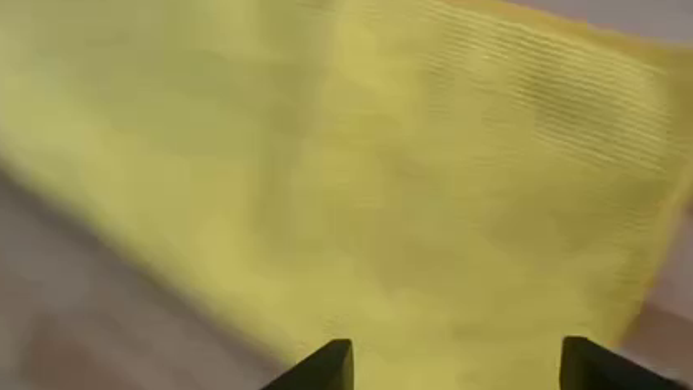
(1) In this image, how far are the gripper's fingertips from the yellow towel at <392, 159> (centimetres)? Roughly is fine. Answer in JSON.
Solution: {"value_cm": 11}
